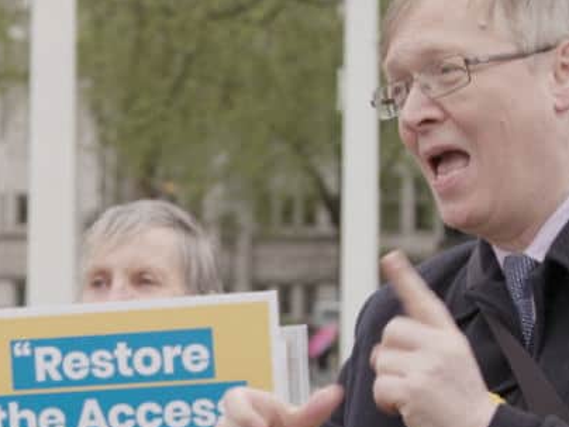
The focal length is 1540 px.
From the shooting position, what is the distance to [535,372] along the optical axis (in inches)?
69.8

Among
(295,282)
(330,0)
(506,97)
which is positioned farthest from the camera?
(295,282)

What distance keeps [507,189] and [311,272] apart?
168ft

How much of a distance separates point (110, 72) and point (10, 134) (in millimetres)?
32453

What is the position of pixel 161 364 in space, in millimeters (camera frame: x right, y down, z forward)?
(-224, 275, 2800)

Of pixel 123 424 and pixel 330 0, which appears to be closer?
pixel 123 424

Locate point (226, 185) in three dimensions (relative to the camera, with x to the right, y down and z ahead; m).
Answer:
(-1.22, -0.59, 32.33)

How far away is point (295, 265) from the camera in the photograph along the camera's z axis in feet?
174

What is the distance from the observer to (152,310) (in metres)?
2.80

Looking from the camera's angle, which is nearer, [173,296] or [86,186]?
[173,296]

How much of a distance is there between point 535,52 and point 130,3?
21.3 m

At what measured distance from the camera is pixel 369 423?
198cm

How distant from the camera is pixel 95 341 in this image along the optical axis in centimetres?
281

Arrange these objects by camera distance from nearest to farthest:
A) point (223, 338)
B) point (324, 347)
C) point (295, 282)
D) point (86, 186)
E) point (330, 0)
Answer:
1. point (223, 338)
2. point (330, 0)
3. point (324, 347)
4. point (86, 186)
5. point (295, 282)

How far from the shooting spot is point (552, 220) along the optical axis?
6.14 feet

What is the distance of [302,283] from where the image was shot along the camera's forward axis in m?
53.2

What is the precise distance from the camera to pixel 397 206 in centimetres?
4793

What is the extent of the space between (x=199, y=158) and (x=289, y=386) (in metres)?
23.9

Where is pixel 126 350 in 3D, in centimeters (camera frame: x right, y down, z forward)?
(-29, 25, 280)

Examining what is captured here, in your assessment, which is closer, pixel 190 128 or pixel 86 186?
pixel 190 128

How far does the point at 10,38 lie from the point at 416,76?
96.8 ft

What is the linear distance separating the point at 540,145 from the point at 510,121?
45 mm

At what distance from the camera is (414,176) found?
2899cm
